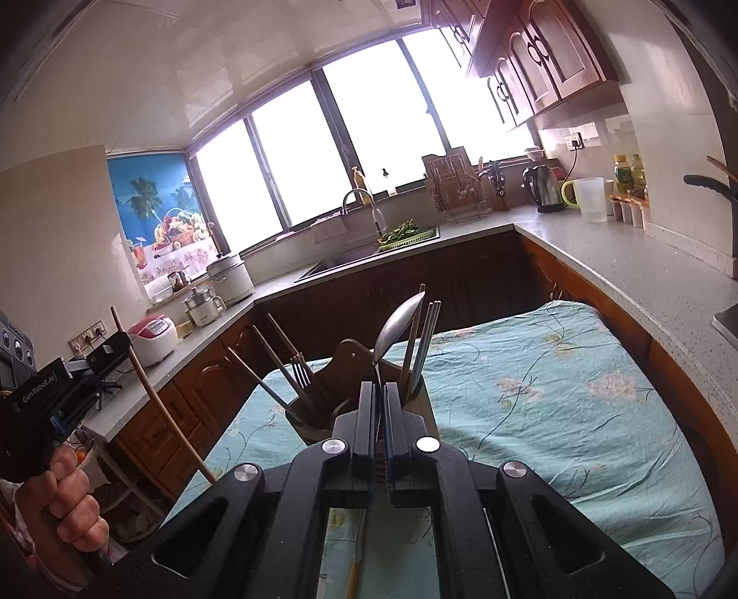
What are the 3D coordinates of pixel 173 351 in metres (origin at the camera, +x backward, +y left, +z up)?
(-1.116, 0.970, -0.172)

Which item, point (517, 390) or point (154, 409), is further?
point (154, 409)

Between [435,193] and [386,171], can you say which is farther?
[386,171]

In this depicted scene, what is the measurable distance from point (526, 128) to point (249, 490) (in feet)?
7.124

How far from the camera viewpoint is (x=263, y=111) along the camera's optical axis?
1551 mm

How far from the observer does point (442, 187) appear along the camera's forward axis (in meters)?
1.420

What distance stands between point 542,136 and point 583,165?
0.547 metres

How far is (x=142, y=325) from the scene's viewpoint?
3.263 ft

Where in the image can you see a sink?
(350, 257)

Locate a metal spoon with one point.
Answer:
[396, 325]

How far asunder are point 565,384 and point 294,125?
2.079m

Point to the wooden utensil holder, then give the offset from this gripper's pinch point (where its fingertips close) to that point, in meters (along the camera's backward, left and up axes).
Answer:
(318,414), offset (-0.160, 0.061, -0.070)

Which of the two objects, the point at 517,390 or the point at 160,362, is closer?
the point at 517,390

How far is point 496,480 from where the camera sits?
0.063 m

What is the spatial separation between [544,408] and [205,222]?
2.385 metres

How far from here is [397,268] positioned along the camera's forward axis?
125.5 cm

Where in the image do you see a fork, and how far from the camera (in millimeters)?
(300, 368), 319 millimeters

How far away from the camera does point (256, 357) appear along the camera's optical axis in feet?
4.717

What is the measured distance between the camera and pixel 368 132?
1.576 metres

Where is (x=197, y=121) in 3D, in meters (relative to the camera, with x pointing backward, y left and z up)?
(-1.383, 1.280, 1.407)

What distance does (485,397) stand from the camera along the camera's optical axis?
0.370 m

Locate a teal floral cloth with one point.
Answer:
(553, 392)
